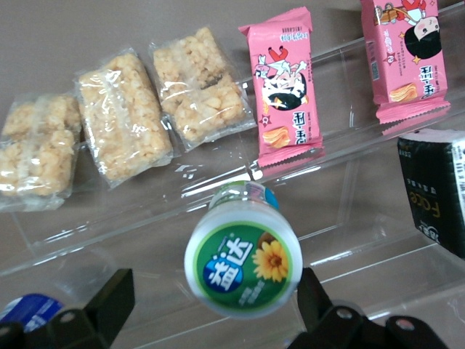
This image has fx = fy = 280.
The approach-axis offset between the TCP and the blue-lidded bottle seen at [29, 309] is 37 mm.
To face the blue-lidded bottle seen at [29, 309] head-on, the arm should shift in its camera frame down.
To be in line with the blue-lidded bottle seen at [29, 309], the fingertips should slide 137 mm to the left.
